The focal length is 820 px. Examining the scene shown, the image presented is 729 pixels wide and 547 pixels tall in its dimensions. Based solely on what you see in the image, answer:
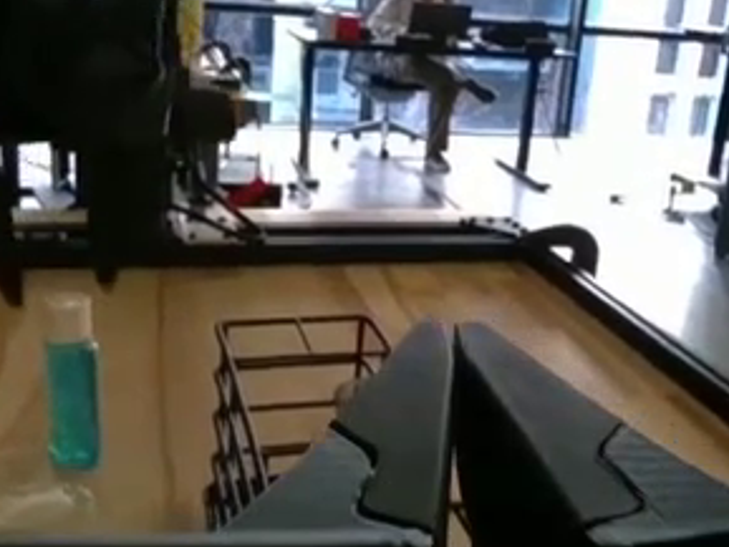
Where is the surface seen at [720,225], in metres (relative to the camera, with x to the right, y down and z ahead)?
(1.544, -0.210, 3.506)

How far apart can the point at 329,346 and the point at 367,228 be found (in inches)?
9.61

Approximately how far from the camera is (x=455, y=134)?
4.520 metres

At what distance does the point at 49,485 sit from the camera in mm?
421

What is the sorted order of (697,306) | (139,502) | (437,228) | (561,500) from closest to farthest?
(561,500)
(139,502)
(437,228)
(697,306)

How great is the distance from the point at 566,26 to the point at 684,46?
2.434ft

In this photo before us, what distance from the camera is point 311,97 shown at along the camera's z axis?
426.7cm

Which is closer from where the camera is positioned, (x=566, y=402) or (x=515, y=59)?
(x=566, y=402)

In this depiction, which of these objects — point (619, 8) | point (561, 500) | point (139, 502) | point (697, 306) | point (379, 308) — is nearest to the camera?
point (561, 500)

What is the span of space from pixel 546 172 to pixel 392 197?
3.600ft

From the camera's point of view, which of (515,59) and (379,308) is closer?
(379,308)

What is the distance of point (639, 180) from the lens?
4271mm

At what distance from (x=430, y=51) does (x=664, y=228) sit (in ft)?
4.698

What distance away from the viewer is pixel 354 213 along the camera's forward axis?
86.2 cm

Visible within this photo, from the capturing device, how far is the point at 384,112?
174.37 inches

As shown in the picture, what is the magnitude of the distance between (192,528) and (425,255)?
0.426 meters

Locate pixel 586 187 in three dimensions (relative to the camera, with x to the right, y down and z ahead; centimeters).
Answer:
(113.4, -44.1, 414.3)

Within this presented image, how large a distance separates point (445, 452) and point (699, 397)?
1.753 feet

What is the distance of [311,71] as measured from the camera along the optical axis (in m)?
4.229

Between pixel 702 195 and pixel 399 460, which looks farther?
pixel 702 195

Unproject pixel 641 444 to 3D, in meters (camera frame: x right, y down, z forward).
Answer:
(0.024, 0.015, 0.071)

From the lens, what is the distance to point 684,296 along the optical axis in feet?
9.979

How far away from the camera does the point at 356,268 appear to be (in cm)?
74.8
